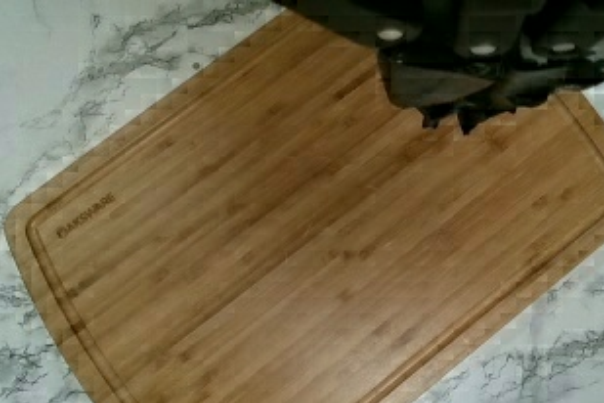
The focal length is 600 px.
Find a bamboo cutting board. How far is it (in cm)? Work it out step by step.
Pixel: (313, 255)
Endpoints: (203, 69), (437, 381)
Apparent size = sqrt((437 - 203)^2 + (381 - 69)^2) = 390 px
True size ≈ 29.6 cm
Distance from the camera = focal length * true size / apparent size = 600 * 29.6 / 390 = 45.5 cm
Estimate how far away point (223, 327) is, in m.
0.435
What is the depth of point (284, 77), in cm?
47.2
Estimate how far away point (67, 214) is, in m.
0.458
